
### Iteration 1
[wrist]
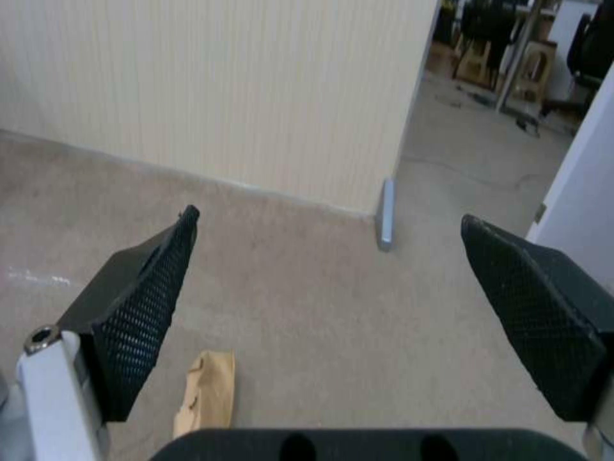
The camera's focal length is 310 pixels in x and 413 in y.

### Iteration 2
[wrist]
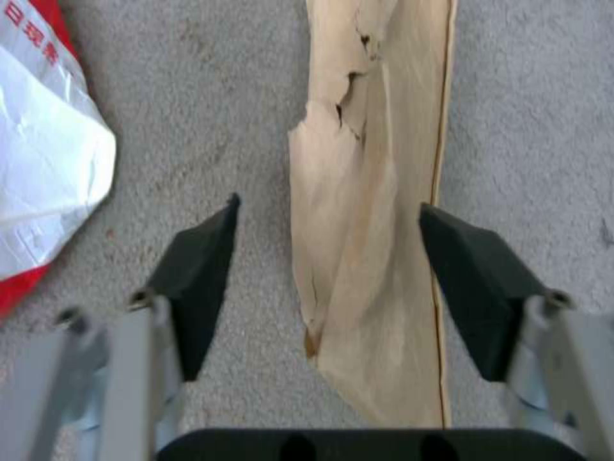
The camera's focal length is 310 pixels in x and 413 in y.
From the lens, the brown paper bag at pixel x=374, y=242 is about 115 millimetres away.
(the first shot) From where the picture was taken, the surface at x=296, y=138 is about 922 millimetres away.
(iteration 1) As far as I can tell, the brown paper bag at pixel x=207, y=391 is 464 millimetres from the camera.
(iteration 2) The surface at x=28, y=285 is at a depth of 144 millimetres.
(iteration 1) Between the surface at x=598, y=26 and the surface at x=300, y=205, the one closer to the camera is the surface at x=300, y=205.
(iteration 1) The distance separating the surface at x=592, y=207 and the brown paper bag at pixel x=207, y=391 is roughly 1005 millimetres.
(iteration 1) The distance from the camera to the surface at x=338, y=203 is 1002 millimetres.
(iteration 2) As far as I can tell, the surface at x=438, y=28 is 140 millimetres from the camera.
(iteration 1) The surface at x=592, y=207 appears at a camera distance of 830 millimetres.
